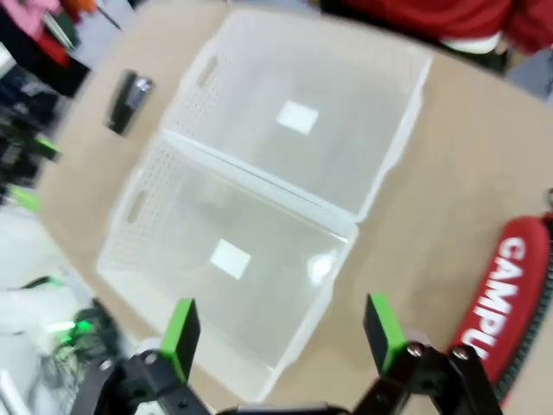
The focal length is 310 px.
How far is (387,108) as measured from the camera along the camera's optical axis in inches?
14.55

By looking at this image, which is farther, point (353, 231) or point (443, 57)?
point (443, 57)

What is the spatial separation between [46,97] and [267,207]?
2.809m

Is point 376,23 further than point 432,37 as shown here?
Yes

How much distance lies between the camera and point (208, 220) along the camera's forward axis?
1.389ft

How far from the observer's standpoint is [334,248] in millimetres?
358

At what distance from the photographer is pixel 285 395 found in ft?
1.125

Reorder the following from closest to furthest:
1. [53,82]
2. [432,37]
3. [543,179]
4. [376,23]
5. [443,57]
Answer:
1. [543,179]
2. [443,57]
3. [432,37]
4. [376,23]
5. [53,82]

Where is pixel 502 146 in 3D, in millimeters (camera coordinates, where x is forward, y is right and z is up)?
(312, 278, 81)

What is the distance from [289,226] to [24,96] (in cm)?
188.9

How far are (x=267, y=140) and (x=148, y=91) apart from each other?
0.933 ft

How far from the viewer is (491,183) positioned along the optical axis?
0.311m

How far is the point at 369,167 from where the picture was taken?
0.364m

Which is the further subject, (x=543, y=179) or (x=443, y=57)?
(x=443, y=57)

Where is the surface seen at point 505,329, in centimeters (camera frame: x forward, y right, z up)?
(22.4, 21.3, -11.0)

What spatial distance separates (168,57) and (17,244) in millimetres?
1534

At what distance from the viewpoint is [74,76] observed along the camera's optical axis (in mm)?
1380

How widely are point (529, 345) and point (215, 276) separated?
0.369 meters

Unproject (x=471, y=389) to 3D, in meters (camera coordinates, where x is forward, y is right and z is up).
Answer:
(0.072, 0.059, -0.054)

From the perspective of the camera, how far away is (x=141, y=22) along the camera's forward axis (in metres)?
0.596

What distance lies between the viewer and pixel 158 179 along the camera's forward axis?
418mm

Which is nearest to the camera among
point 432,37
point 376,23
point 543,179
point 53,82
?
point 543,179

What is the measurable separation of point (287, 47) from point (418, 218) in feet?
0.993
